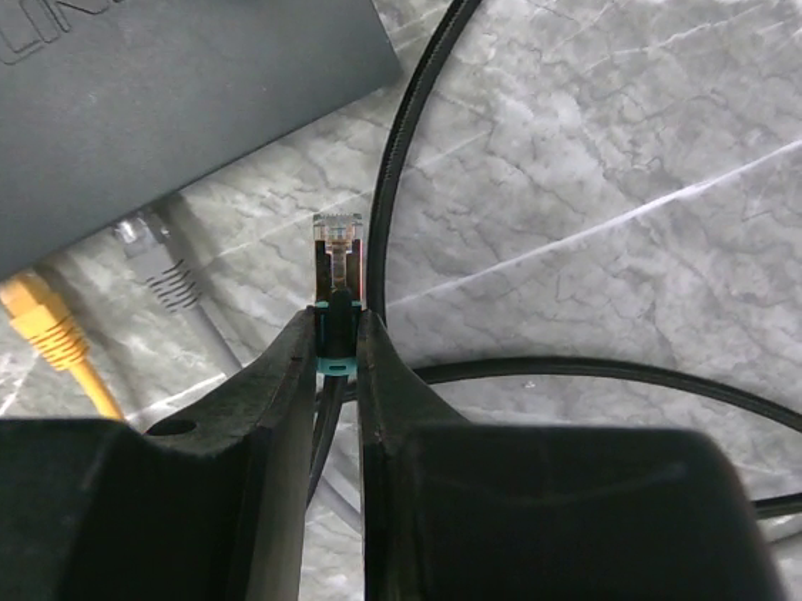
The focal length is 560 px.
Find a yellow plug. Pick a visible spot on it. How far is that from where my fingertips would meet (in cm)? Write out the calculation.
Where the fingertips would meet: pixel (336, 325), depth: about 14.9 cm
Yellow plug: pixel (43, 319), depth: about 16.7 cm
Forward = object depth - fingertip depth = 16.7 - 14.9 = 1.8 cm
Right of the fingertips: about -8.9 cm
Down from the fingertips: about 0.1 cm
Total distance = sqrt(forward^2 + right^2 + down^2) = sqrt(1.8^2 + (-8.9)^2 + 0.1^2) = 9.1 cm
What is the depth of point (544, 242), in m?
0.178
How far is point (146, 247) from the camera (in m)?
0.159
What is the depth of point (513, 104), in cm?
16.1
